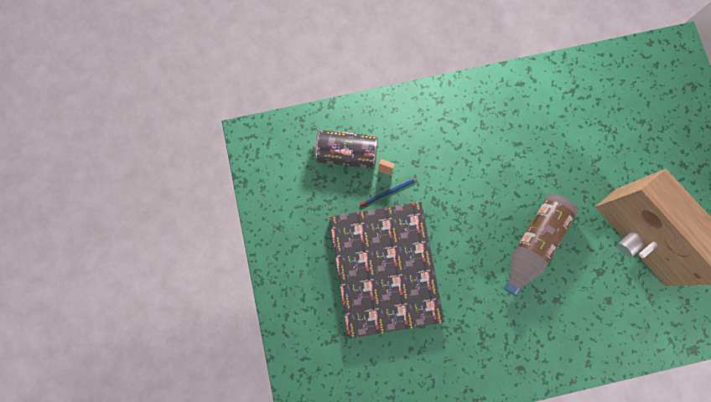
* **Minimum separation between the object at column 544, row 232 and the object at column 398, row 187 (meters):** 0.235
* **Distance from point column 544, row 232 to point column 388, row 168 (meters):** 0.320
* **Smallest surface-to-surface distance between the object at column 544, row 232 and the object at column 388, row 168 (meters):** 0.285
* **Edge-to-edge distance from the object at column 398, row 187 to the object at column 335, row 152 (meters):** 0.053
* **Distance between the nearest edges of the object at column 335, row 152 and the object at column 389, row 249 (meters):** 0.082
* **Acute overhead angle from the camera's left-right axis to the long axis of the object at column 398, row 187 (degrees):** 25
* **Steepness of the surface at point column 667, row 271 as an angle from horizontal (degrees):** 90
